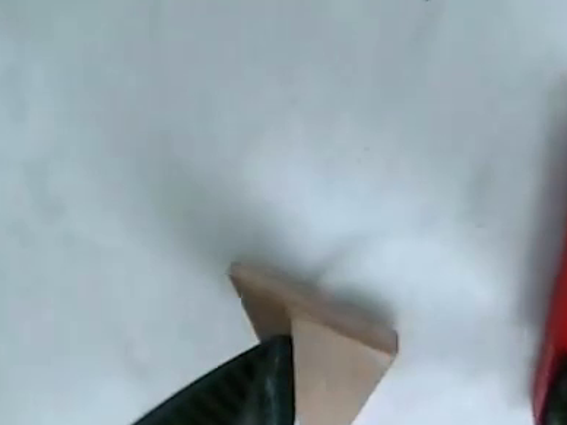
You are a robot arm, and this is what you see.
Tell me the distance from the camera to the point at (164, 196).
Options: 0.18 metres | 0.12 metres | 0.08 metres | 0.06 metres
=> 0.12 metres
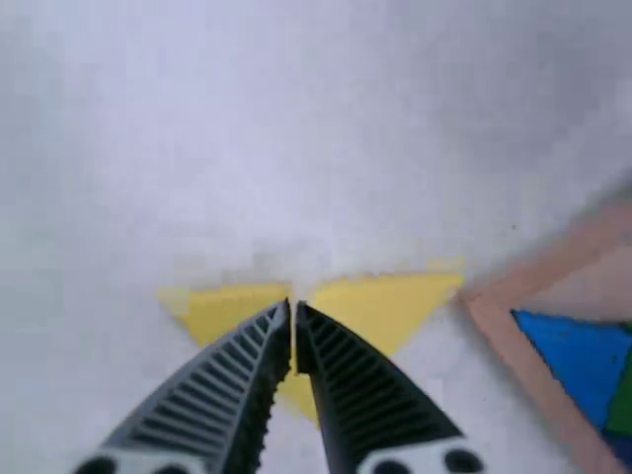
Tell me the distance from the camera to the yellow triangle seen at (380, 305).
Options: 0.14 metres | 0.25 metres | 0.08 metres
=> 0.14 metres
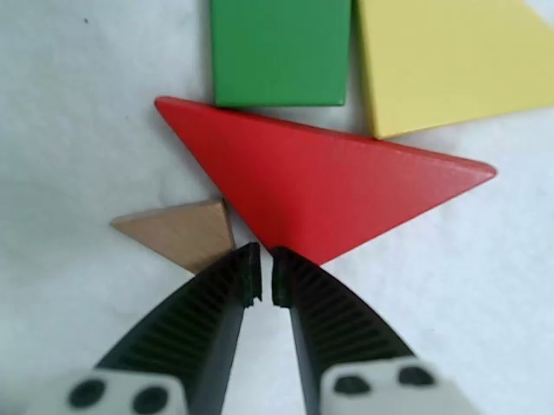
Tell me the distance from the camera to the small tan triangle seen at (183, 232).
Options: 0.12 metres | 0.20 metres
=> 0.12 metres
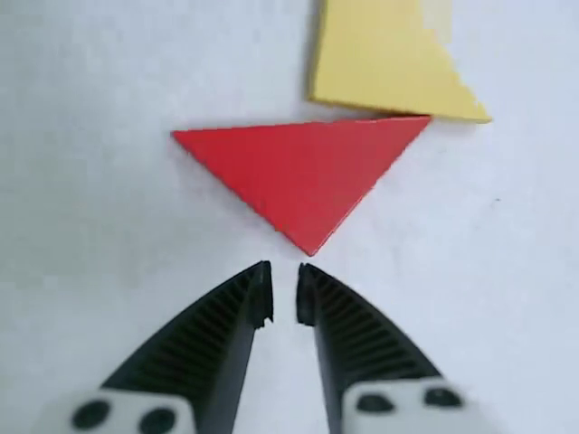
Tell me the distance from the camera to the red triangle seen at (303, 176).
Options: 0.15 metres | 0.31 metres
=> 0.15 metres
